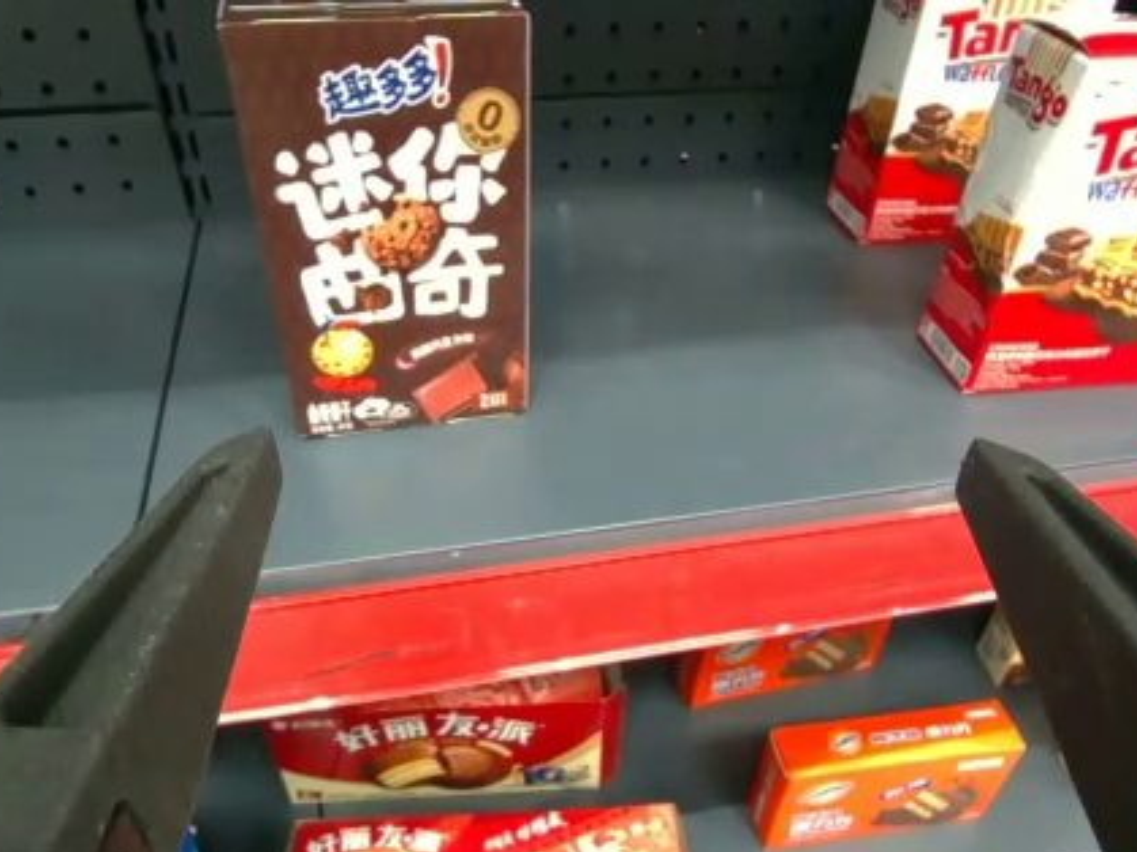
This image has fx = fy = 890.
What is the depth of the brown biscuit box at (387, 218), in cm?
25.9
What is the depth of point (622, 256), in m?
0.399
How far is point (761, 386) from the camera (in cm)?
32.2
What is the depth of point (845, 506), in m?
0.270
